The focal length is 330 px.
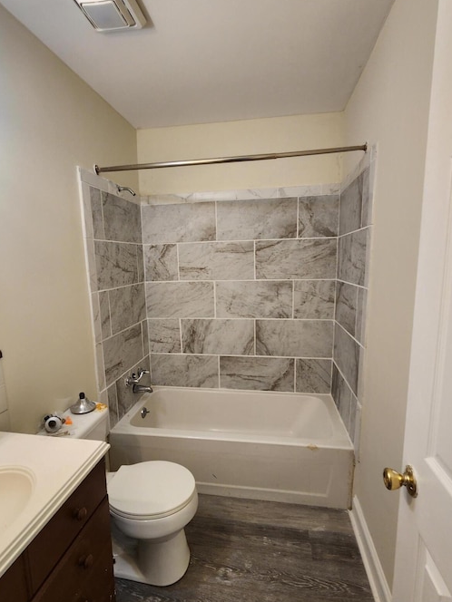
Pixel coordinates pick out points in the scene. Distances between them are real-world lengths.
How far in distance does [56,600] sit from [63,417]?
0.77m

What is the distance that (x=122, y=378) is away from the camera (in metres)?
2.24

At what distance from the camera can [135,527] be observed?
1347mm

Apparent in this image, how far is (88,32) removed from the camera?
4.74ft

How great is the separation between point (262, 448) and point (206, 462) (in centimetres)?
38

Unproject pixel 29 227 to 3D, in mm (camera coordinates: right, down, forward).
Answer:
(-867, -323, 1409)

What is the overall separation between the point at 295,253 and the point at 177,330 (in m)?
1.12

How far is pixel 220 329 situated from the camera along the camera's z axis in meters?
2.65

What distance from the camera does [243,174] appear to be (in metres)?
2.54

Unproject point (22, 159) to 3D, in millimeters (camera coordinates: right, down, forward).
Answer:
(-872, -603, 1378)

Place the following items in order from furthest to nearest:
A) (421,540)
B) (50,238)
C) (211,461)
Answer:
(211,461), (50,238), (421,540)

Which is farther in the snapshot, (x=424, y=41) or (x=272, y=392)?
(x=272, y=392)

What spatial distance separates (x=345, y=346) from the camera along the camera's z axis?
216cm

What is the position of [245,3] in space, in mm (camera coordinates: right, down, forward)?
(73, -1184, 1362)

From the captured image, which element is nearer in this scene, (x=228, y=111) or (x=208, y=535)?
(x=208, y=535)

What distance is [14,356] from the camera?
4.29 ft

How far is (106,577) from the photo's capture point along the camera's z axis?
1.10 meters

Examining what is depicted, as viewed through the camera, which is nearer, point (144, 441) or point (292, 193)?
point (144, 441)

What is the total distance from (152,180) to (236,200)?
690mm

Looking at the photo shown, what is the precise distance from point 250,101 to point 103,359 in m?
1.91

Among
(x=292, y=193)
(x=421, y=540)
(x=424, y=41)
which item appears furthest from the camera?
(x=292, y=193)

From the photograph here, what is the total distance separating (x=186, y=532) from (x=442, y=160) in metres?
2.03

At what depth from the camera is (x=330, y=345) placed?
255 centimetres
